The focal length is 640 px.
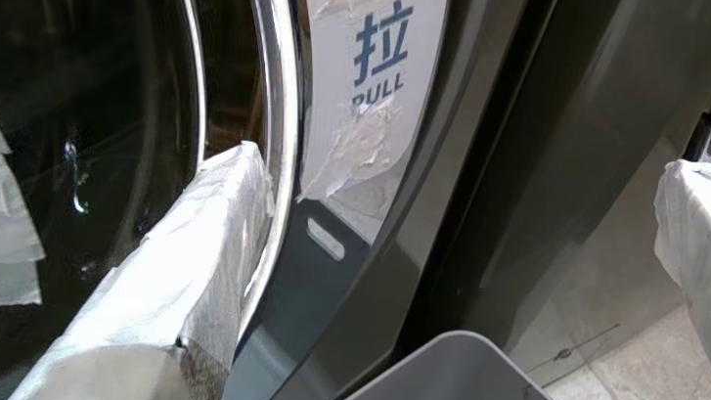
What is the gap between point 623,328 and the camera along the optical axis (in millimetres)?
712

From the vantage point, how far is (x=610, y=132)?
12.47 inches

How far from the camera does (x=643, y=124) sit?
1.048ft

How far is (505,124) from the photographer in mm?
311

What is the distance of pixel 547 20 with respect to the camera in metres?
0.264

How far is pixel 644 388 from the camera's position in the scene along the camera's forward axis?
0.770m

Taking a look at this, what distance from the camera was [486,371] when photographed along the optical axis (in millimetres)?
419

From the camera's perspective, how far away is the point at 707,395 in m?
0.775

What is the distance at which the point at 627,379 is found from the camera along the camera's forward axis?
30.51 inches
